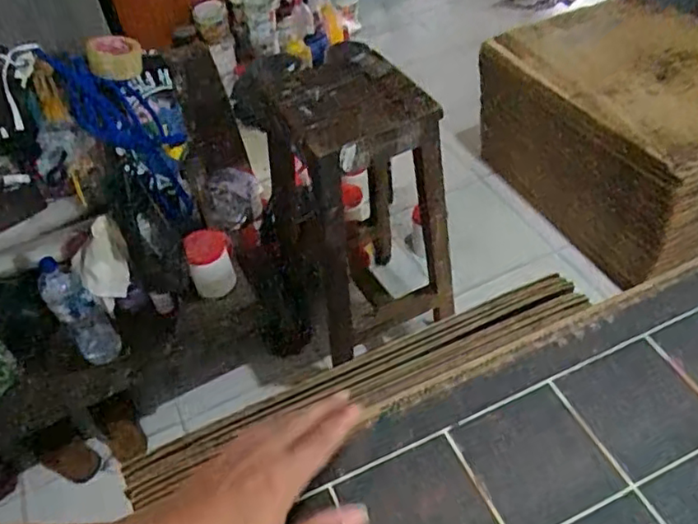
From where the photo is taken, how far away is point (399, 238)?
2.04m

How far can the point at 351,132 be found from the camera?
1211 millimetres

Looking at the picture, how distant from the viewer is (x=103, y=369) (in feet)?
5.00

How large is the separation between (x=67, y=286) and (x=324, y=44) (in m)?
1.73

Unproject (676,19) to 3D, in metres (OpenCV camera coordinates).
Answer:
(1.024, -0.759, 1.897)

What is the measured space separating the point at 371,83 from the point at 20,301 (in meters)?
0.94

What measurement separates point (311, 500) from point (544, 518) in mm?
169

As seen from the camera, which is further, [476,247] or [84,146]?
[476,247]

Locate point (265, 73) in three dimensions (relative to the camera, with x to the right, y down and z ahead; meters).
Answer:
(-0.342, -0.771, 2.509)

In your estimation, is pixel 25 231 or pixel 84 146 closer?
pixel 84 146

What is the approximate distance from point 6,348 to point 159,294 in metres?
0.35

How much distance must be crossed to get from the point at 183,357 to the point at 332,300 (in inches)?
16.29

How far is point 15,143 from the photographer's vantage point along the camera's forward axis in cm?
116.5

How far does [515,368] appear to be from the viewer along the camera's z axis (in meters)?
0.52

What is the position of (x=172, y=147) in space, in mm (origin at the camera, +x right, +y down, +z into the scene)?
(-361, -235, 1254)

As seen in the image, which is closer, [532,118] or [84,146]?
[84,146]

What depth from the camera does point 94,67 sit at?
1.16 metres

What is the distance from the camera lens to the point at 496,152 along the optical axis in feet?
6.60

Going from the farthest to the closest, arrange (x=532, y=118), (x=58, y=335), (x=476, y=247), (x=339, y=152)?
(x=476, y=247) → (x=532, y=118) → (x=58, y=335) → (x=339, y=152)

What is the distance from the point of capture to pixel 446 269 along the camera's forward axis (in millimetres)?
1541

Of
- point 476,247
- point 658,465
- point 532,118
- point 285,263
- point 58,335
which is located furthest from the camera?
point 476,247

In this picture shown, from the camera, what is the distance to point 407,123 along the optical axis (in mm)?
1198

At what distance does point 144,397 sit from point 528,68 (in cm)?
142.4
